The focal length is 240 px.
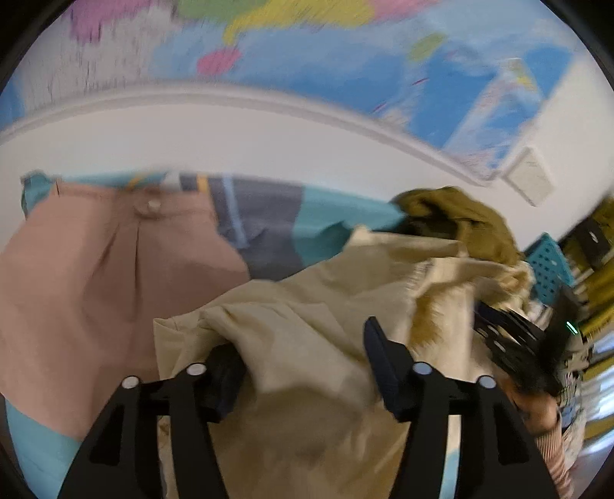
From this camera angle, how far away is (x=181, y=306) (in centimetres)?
16.3

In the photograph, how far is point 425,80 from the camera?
0.500 ft

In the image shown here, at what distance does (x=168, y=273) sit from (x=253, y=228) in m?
0.125

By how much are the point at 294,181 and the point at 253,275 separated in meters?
0.115

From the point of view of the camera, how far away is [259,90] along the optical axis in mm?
157

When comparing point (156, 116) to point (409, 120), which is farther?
point (409, 120)

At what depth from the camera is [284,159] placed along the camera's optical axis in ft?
0.749

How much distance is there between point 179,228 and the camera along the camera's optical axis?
0.197m

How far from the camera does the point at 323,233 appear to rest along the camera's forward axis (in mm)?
304

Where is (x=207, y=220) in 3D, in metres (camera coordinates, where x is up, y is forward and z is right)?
(0.045, 0.222, -0.103)

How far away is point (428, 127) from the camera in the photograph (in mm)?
203

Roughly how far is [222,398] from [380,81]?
24.8 cm

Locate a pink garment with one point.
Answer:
[88, 276]

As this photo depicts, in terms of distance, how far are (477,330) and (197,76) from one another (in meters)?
0.359

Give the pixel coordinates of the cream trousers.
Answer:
(318, 307)

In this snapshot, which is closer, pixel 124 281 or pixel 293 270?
pixel 124 281

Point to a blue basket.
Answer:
(548, 268)

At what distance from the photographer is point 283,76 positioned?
14.8cm

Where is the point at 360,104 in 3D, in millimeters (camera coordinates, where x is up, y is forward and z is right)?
(150, 179, 49)

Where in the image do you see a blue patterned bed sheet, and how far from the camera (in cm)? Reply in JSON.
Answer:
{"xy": [329, 222], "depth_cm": 29.8}

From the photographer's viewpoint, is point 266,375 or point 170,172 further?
point 170,172
